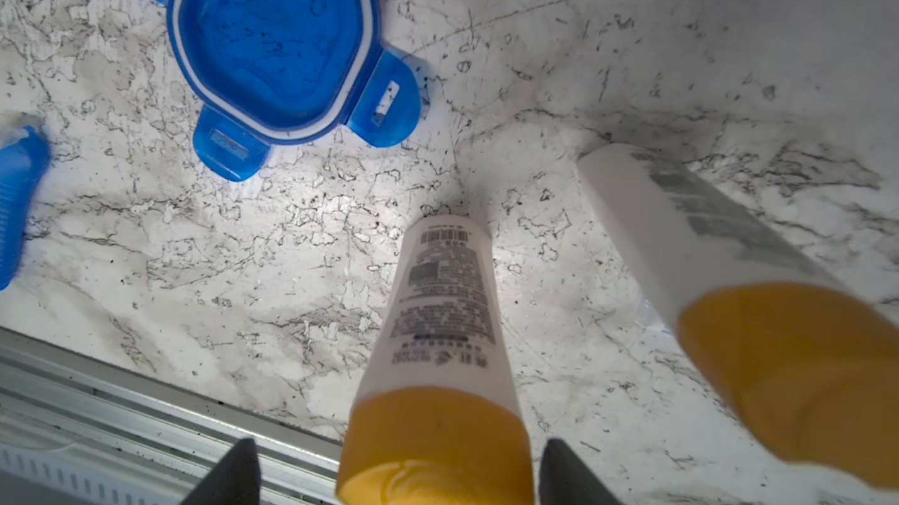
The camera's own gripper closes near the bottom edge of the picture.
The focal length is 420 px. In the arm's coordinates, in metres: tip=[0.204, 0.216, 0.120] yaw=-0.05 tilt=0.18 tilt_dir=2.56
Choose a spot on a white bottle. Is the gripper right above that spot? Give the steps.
White bottle: at (434, 306)
Spot straight below the gripper: (405, 468)
Error right in the image: about 0.003 m
Error up in the image: about 0.016 m
Image right, in the arm's axes = (cos(yaw), sin(yaw)) = (cos(-0.05), sin(-0.05)) = (0.999, -0.050)
Image up, in the arm's axes = (-sin(yaw), cos(yaw)) = (0.050, 0.999)
Move = error right * image right + error up * image up = 0.003 * (0.999, -0.050) + 0.016 * (0.050, 0.999) = (0.004, 0.016) m
Goal = tip + move = (0.204, 0.216) + (0.004, 0.016) = (0.208, 0.232) m
Length of the move = sqrt(0.004^2 + 0.016^2) = 0.016 m
Lined up (within 0.02 m)? 0.016 < 0.02, so yes
